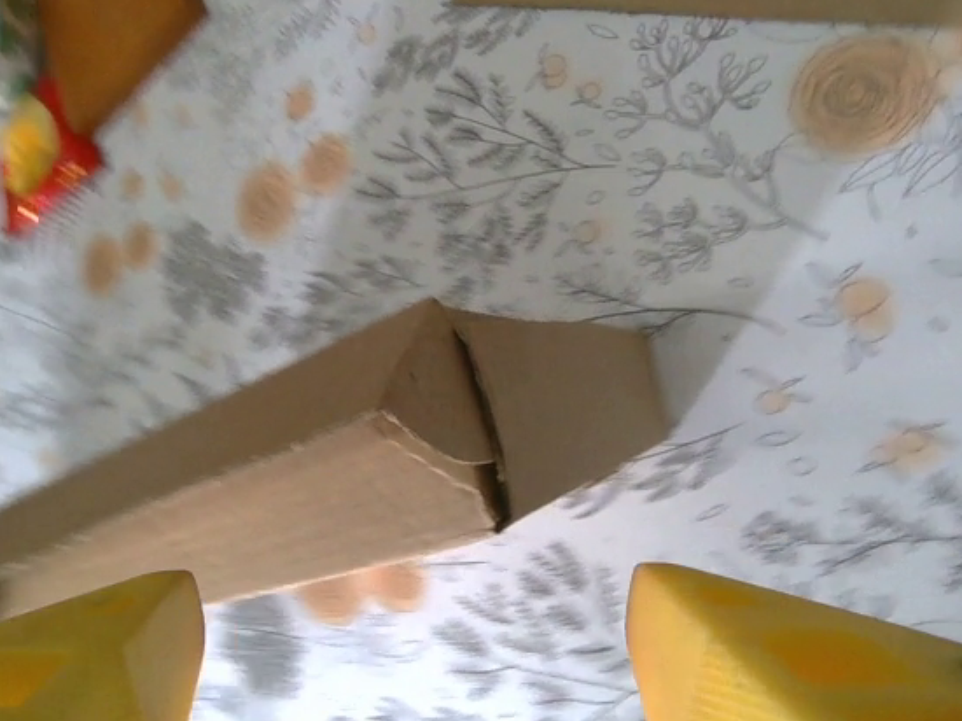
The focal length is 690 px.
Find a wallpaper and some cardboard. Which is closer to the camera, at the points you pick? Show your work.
Wallpaper: at (357, 149), depth ≈ 32.5 cm
Cardboard: at (443, 422), depth ≈ 12.5 cm
Compare the depths: 12.5 < 32.5
Closer to the camera: cardboard
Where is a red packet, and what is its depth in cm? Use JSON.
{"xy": [46, 163], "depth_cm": 44.4}
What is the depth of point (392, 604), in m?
0.310
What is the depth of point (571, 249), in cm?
26.7
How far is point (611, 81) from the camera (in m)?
0.260
